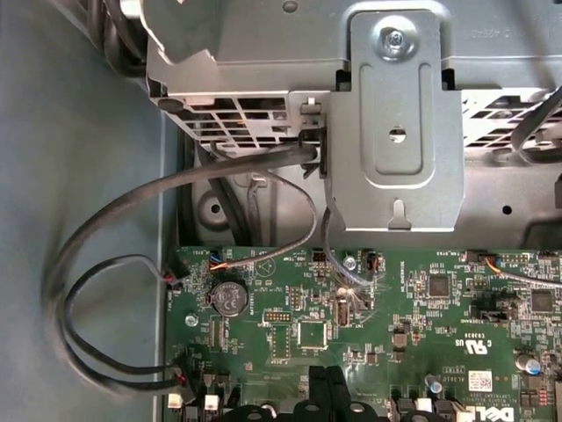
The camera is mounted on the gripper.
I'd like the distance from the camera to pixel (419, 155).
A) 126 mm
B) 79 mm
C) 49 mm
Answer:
A
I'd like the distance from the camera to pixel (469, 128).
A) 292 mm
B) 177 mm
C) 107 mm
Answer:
B
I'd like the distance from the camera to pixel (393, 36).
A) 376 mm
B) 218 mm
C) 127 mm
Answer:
C
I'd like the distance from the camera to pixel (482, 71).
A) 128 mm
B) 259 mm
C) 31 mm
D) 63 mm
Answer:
A
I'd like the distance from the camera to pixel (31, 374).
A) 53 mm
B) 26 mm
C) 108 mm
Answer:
C
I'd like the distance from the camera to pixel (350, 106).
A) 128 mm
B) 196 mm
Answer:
A
